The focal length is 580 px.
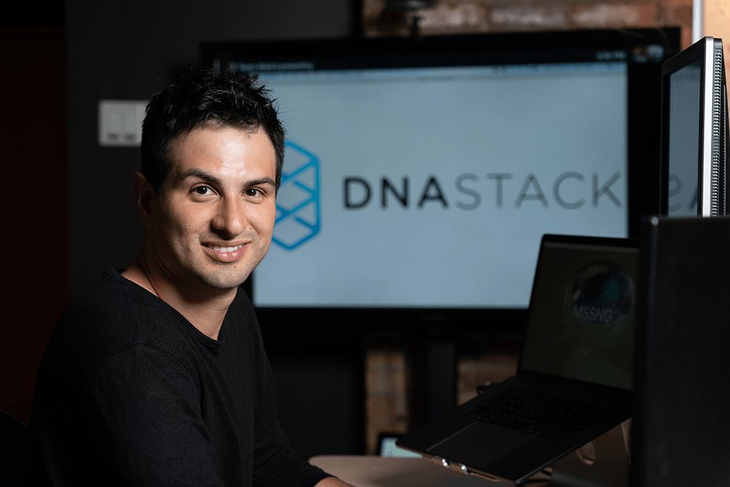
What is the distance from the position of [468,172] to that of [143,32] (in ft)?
4.44

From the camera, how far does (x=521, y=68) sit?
2.00m

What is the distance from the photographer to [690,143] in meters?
0.92

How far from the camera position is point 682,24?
83.6 inches

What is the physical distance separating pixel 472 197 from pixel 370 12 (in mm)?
810

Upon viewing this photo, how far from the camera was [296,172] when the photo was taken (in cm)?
209

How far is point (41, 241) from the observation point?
380cm

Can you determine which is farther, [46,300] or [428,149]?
[46,300]

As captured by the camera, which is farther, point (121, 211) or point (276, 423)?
point (121, 211)

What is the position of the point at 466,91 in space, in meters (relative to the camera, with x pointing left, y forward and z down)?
(-0.35, 2.03, -0.53)

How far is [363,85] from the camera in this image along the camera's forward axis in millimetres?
2057

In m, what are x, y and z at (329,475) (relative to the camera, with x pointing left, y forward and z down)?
(0.07, 1.19, 0.47)

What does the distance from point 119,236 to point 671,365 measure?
84.4 inches

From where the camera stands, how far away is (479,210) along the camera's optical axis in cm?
206

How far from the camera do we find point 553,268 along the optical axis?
120cm

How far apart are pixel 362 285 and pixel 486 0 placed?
1.16 metres

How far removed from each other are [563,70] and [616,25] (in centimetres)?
37

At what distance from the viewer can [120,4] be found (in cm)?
225

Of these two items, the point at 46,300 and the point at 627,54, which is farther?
the point at 46,300

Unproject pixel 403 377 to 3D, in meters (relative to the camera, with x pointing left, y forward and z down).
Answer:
(-0.15, 2.33, 0.53)

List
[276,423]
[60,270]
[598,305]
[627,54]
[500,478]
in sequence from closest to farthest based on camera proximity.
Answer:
[500,478] → [598,305] → [276,423] → [627,54] → [60,270]

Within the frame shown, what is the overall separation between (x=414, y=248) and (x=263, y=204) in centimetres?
110

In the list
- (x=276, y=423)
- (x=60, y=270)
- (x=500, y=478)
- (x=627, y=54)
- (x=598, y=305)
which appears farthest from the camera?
(x=60, y=270)
